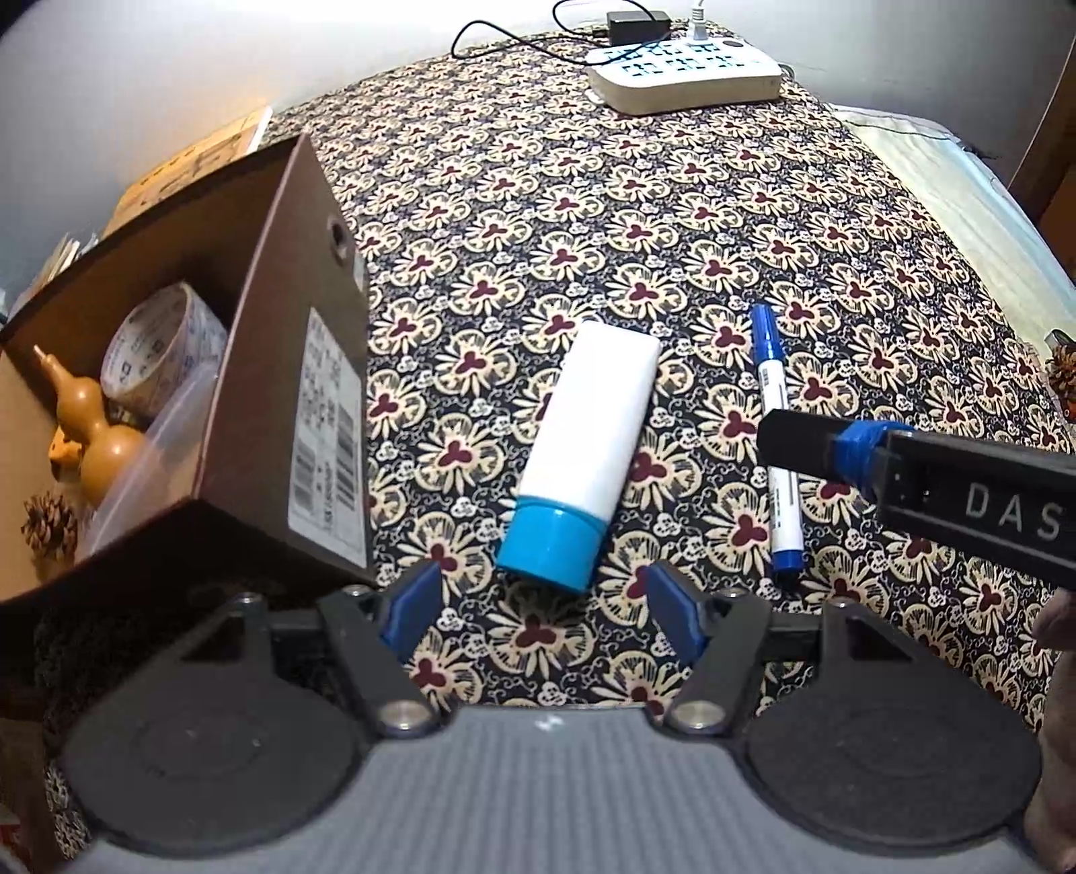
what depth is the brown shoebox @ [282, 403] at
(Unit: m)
About 0.155 m
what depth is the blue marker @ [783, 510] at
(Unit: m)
About 0.191 m
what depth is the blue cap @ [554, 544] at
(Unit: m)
About 0.186 m
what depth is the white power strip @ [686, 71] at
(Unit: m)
About 0.315 m
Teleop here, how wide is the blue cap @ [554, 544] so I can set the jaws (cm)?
About 3.6 cm
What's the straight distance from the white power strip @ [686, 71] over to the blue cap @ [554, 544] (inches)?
About 15.1 in
